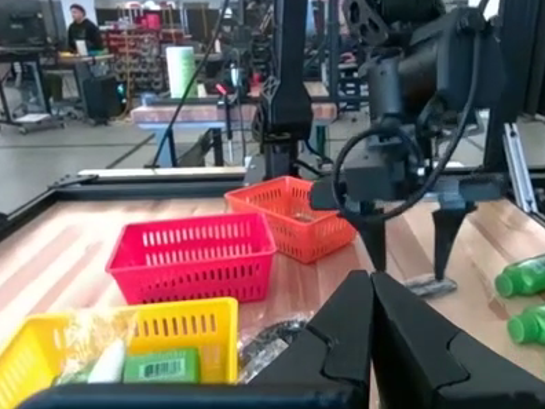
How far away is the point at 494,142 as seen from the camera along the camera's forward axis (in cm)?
77.6

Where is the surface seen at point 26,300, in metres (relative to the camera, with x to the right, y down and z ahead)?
(-0.270, 0.108, 0.524)

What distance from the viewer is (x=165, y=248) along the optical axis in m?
0.564

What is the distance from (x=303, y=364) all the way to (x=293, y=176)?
2.300 feet

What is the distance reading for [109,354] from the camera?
0.272 metres

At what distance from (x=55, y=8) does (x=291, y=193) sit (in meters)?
4.642

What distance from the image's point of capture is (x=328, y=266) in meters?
0.553

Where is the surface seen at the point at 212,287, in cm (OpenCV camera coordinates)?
(-6.1, 8.7, 47.4)

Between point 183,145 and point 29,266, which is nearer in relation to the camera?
point 29,266

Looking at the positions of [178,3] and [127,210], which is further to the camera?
[178,3]

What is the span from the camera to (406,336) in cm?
7.0

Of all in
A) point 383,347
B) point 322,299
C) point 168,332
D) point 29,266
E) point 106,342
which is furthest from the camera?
point 29,266

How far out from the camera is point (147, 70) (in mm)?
4587

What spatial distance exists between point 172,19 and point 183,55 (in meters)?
2.518

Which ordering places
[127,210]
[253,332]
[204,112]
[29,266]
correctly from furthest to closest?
[204,112] > [127,210] > [29,266] > [253,332]

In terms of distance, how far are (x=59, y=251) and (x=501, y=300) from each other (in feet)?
1.886

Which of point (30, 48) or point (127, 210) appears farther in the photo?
point (30, 48)

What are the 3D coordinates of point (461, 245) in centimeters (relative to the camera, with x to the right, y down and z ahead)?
(25.8, 5.6, 58.1)

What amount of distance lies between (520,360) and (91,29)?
4.925 meters

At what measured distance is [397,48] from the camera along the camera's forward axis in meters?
0.394

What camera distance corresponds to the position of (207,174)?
914 millimetres

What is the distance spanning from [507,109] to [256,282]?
0.566m

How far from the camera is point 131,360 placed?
0.359 m
